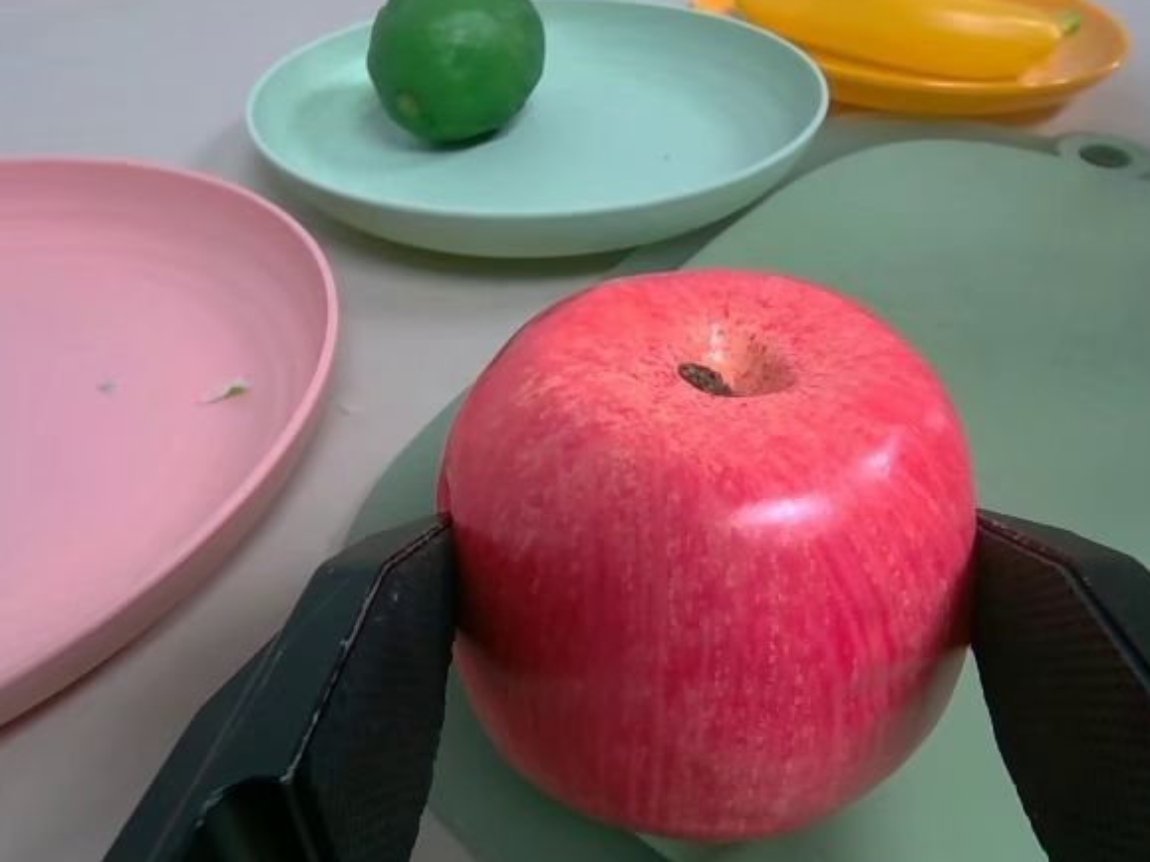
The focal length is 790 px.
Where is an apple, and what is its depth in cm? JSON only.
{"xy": [708, 495], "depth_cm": 8.1}
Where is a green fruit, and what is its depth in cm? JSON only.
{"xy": [457, 54], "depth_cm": 26.3}
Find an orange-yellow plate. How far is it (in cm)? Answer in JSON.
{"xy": [1097, 48], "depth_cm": 34.1}
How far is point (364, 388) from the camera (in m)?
0.20
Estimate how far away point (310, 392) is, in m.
0.16
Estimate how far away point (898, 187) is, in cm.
27.2
